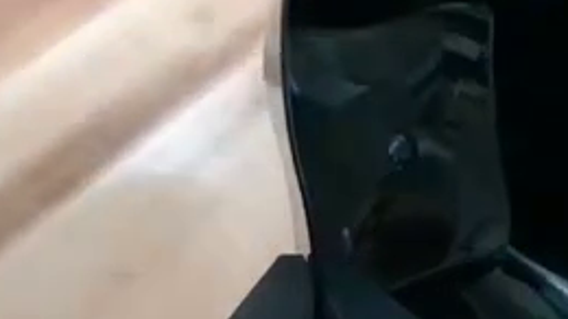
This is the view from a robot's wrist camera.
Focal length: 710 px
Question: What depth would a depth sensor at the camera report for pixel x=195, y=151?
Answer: Approx. 24.7 centimetres

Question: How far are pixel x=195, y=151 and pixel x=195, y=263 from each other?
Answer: Approx. 3.9 centimetres

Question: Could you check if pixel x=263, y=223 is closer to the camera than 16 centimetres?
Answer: No

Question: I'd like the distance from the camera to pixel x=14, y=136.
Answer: Approx. 22.3 centimetres

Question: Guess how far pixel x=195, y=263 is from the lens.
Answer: Approx. 24.0 centimetres

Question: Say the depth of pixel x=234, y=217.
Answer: Approx. 24.8 centimetres

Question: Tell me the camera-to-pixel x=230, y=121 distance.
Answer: Approx. 25.4 centimetres

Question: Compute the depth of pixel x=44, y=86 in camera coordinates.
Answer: Approx. 23.0 centimetres

